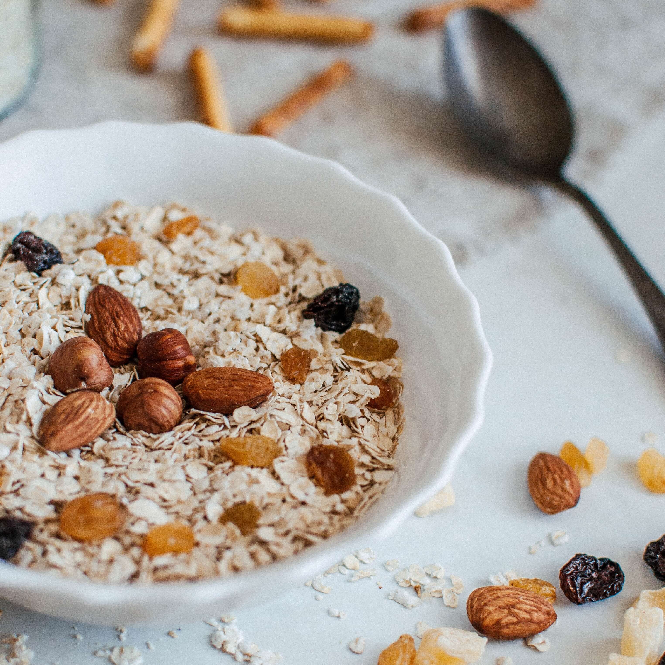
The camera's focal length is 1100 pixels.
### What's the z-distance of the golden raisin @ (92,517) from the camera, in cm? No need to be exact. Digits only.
25

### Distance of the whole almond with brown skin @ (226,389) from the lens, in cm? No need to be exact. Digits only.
28

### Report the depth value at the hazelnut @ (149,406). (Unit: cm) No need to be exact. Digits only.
27

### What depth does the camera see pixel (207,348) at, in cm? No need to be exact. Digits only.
30

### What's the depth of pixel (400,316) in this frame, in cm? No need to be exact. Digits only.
31

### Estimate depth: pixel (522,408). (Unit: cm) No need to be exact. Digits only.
33

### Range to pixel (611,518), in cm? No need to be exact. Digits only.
30

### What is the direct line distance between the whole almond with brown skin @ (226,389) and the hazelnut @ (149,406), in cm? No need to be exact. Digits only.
2

